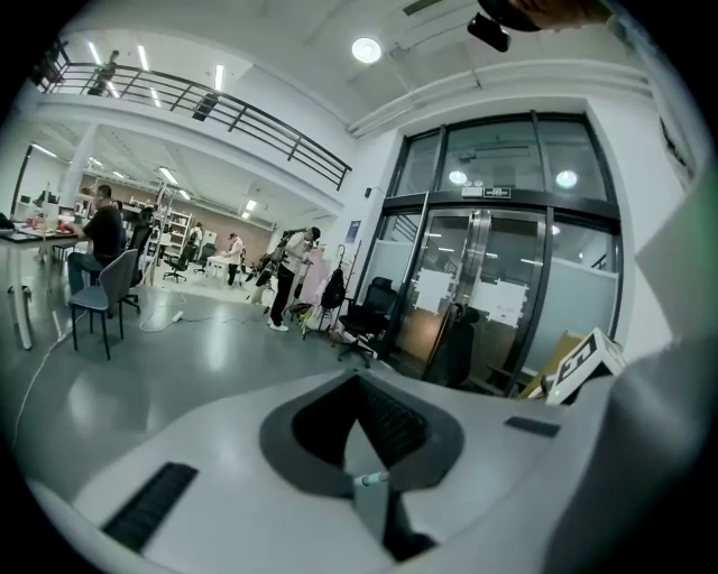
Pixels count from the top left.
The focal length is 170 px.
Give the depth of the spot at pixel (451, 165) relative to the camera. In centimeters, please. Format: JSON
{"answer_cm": 229.1}
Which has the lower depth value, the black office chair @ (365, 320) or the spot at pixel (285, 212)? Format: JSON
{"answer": "black office chair @ (365, 320)"}
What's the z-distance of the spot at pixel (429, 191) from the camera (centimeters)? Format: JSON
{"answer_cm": 235.5}
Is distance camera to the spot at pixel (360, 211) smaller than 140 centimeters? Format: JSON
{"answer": false}
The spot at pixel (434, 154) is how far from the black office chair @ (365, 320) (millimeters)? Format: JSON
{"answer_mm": 3308}
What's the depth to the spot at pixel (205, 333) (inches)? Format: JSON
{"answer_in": 58.7}
